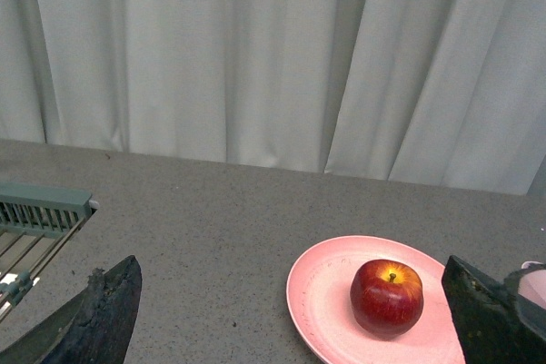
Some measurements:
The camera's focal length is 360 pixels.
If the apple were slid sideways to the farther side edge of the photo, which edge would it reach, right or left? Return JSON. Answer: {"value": "left"}
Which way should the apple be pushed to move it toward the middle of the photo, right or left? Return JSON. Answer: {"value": "left"}
